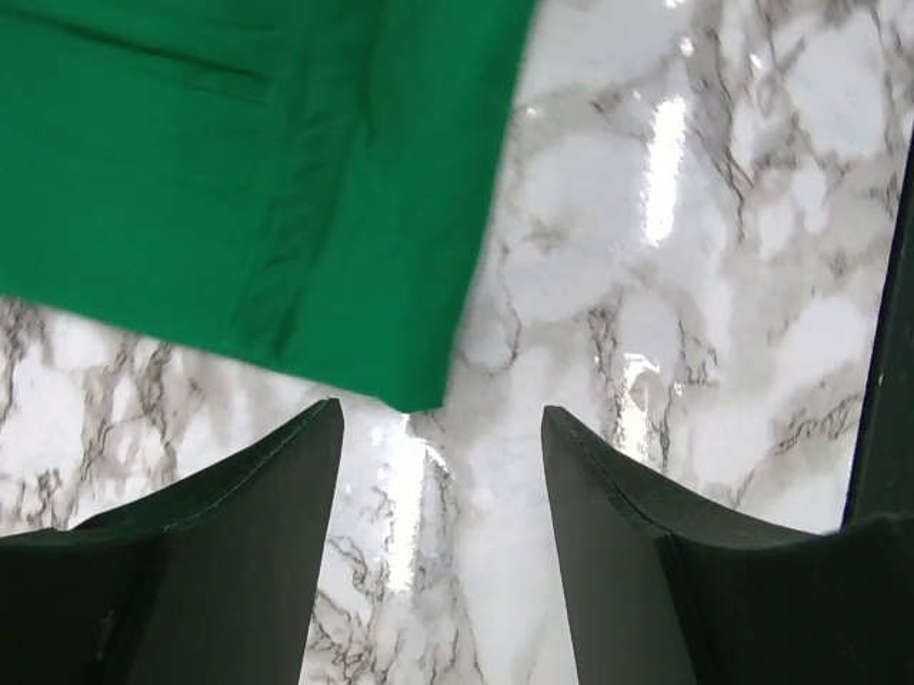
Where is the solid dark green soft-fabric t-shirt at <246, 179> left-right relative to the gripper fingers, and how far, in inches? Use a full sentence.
Compared with the fingertips, the solid dark green soft-fabric t-shirt at <246, 179> sits off to the side by 3.3in left.
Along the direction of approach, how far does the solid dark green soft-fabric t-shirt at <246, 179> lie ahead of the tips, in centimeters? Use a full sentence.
Looking down the gripper's axis, the fingertips are behind the solid dark green soft-fabric t-shirt at <246, 179> by 12.4cm.
